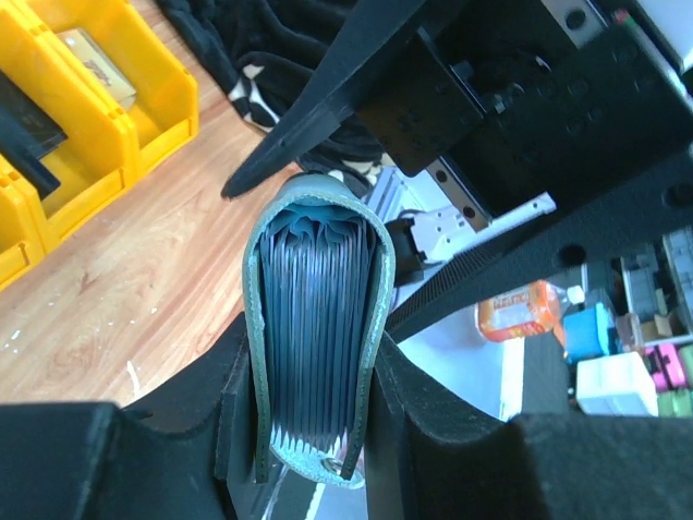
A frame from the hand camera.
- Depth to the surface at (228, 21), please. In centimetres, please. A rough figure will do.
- Its depth is about 64 cm.
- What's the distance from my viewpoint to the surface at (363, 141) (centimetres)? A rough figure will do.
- Close to 72 cm.
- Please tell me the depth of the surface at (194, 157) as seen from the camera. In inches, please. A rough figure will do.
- That's 23 in.
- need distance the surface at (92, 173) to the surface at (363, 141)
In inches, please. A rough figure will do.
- Somewhere around 16 in.
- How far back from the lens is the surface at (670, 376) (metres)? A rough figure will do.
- The camera is 3.87 m from the surface at (670, 376).
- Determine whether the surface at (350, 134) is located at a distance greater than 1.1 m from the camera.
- No.
